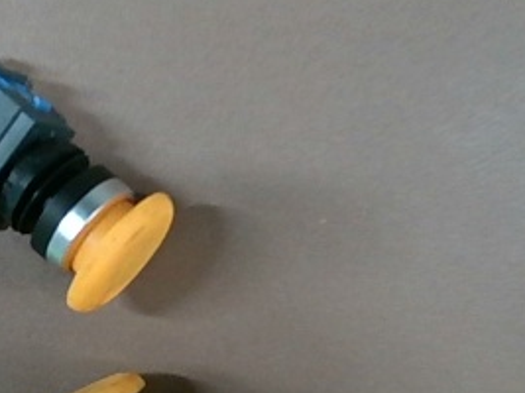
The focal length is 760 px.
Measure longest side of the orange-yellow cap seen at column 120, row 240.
1.4 in
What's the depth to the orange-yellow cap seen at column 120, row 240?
7.2 in
